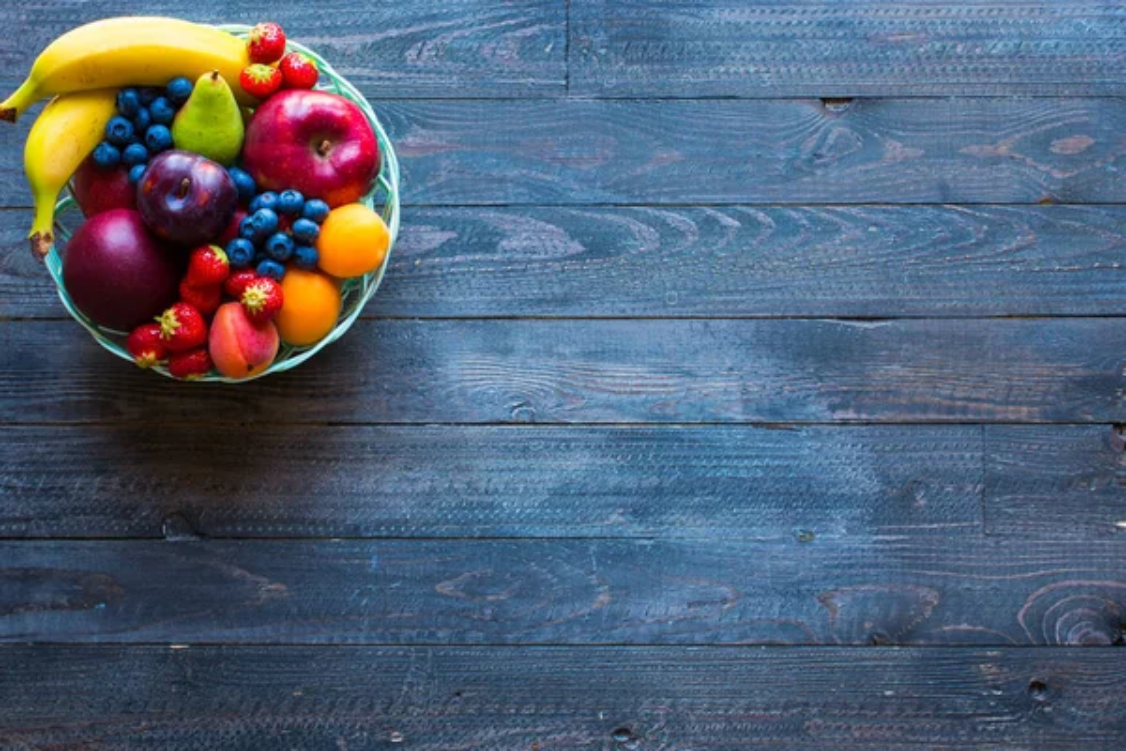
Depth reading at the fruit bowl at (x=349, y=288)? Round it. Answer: Looking through the camera, the fruit bowl at (x=349, y=288) is about 0.99 m away.
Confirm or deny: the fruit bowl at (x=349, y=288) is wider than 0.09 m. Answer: yes
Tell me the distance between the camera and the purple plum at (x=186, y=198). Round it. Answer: The purple plum at (x=186, y=198) lies at roughly 0.89 m from the camera.
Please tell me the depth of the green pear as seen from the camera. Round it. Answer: The z-distance from the camera to the green pear is 0.91 m.
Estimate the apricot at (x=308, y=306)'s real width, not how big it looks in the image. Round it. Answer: The breadth of the apricot at (x=308, y=306) is about 0.05 m.
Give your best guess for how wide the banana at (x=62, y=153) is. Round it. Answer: To fit around the banana at (x=62, y=153), the fingers should spread 0.03 m.
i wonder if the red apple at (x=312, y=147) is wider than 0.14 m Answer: no
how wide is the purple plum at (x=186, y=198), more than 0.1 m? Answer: no
